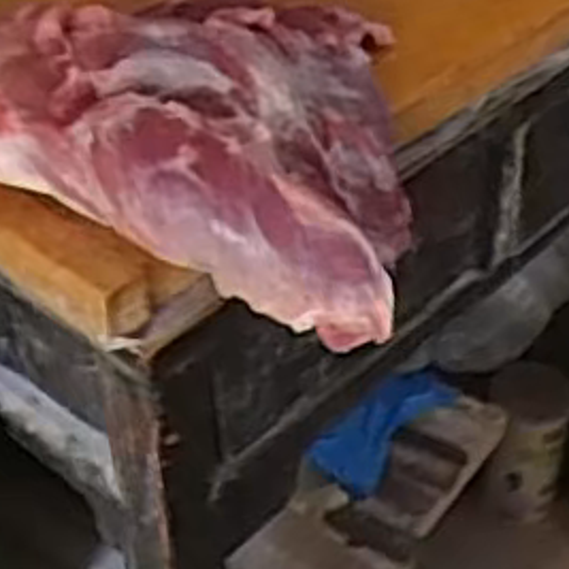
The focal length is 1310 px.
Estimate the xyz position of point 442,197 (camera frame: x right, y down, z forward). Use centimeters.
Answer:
(11.6, -6.4, 95.9)

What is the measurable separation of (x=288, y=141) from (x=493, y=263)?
399 millimetres

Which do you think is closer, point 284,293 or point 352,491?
point 284,293

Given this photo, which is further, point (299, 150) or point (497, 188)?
point (497, 188)

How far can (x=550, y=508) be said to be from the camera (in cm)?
177.8

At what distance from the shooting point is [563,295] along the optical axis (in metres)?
1.543

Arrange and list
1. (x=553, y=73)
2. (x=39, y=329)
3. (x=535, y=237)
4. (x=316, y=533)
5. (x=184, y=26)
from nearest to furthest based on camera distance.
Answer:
(x=184, y=26) < (x=39, y=329) < (x=553, y=73) < (x=535, y=237) < (x=316, y=533)

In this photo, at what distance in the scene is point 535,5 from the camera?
97.4 cm

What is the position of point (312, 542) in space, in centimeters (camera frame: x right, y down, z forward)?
(2.8, 25.8, 133.2)

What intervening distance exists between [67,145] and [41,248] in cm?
6.1

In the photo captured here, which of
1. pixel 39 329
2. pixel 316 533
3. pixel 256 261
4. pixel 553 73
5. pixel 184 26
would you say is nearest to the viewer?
pixel 256 261

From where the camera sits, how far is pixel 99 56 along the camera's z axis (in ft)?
2.431

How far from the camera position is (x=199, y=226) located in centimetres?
68.7

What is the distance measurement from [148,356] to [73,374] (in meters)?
0.171

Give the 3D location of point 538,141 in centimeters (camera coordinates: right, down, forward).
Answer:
(20.6, -11.6, 104.9)

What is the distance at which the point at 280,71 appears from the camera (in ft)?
2.510

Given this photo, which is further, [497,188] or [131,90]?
[497,188]

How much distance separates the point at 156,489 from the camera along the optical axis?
848 mm

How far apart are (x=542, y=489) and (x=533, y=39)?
0.933 m

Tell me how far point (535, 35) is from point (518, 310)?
0.563m

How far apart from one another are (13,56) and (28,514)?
62.4 centimetres

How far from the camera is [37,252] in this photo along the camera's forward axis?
730 mm

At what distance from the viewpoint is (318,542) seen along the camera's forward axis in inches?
52.48
